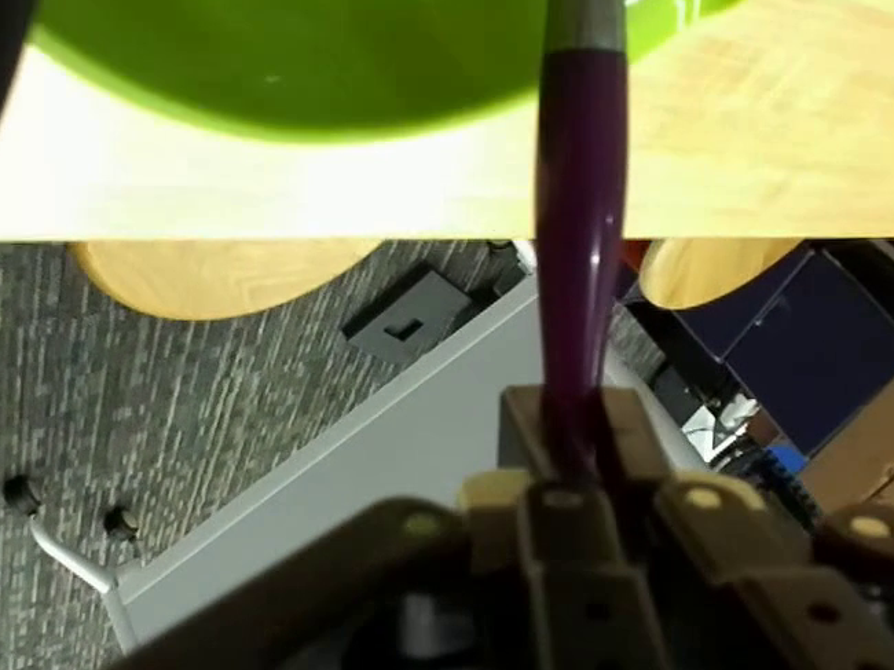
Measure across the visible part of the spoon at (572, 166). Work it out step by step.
Real span: about 1.3 cm
Edge pixels: (537, 166), (626, 168)
Apparent span = sqrt((626 - 537)^2 + (168 - 166)^2) = 89 px
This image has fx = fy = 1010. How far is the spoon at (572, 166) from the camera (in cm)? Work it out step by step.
Distance = focal length * real span / apparent span = 1010 * 1.3 / 89 = 14.8 cm
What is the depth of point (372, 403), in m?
2.164
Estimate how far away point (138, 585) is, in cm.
221.5
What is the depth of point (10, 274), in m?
1.635
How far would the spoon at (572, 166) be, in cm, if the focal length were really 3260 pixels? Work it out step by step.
Distance = focal length * real span / apparent span = 3260 * 1.3 / 89 = 47.6 cm
